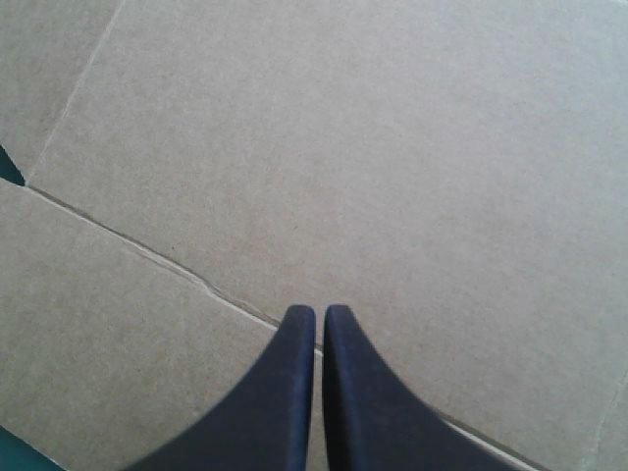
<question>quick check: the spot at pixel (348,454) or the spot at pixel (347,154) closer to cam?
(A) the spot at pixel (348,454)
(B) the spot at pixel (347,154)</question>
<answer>A</answer>
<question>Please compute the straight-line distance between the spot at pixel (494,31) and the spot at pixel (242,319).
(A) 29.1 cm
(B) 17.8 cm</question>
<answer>B</answer>
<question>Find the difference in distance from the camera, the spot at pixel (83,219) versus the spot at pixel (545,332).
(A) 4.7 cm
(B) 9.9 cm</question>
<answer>A</answer>
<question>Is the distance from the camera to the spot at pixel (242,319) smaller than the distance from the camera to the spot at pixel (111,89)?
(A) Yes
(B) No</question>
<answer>A</answer>
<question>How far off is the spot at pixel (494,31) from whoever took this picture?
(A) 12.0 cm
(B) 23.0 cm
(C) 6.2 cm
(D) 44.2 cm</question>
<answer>B</answer>
